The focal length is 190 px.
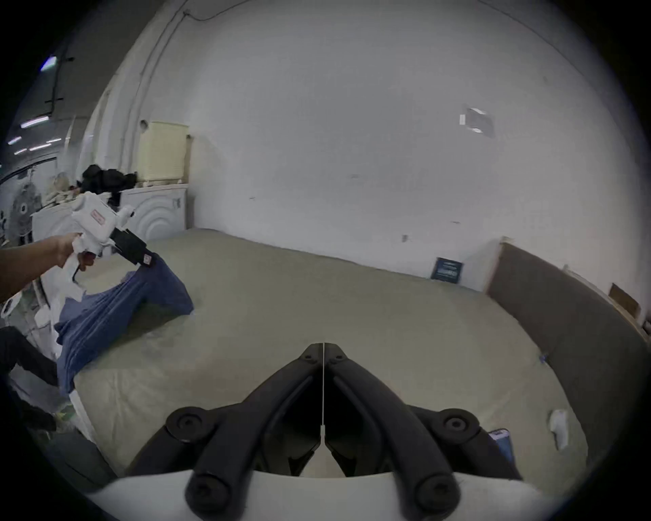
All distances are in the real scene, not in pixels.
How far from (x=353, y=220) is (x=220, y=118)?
1.292 metres

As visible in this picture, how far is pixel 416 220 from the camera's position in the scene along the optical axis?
0.960 metres

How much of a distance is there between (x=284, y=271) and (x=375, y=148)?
79.1 cm

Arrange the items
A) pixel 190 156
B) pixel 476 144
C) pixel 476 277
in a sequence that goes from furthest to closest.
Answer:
pixel 190 156, pixel 476 277, pixel 476 144

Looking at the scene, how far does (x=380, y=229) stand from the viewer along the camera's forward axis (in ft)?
3.378

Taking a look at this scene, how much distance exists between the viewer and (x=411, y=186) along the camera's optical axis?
91.6 centimetres

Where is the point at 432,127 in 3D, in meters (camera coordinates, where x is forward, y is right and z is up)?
(0.778, 0.580, 0.723)

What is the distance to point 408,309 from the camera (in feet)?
2.084

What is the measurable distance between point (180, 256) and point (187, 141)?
3.786ft

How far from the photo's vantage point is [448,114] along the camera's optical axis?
0.718 m

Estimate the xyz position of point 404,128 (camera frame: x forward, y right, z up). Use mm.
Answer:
(825, 427, 715)

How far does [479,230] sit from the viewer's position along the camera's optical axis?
86.5 centimetres

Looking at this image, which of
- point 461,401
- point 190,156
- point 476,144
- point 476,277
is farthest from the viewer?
point 190,156

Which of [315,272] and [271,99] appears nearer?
[315,272]

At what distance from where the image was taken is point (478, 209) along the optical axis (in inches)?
32.95

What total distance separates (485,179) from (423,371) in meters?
1.056

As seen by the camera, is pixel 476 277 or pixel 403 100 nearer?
pixel 403 100

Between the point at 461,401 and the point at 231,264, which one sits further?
the point at 231,264

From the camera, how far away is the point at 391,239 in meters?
1.027

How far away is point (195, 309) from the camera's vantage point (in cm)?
45.5

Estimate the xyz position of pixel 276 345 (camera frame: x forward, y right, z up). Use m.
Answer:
(0.411, -0.115, -0.196)

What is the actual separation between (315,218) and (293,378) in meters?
1.078

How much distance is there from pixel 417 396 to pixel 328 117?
1.270m
